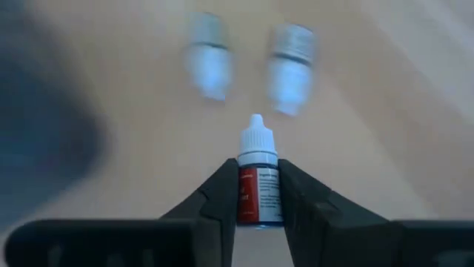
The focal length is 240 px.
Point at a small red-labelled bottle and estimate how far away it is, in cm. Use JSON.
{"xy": [259, 213], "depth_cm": 8.3}
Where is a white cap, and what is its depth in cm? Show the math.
Pixel: (257, 143)
Edge pixels: (241, 139), (273, 139)
Span in the image = 273 - 241 = 32 px
Actual span ~ 1.4 cm
Distance = focal length * actual span / span in the image = 240 * 1.4 / 32 = 10.5 cm
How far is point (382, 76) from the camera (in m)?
0.13
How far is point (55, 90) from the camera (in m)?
0.14
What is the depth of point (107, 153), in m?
0.12
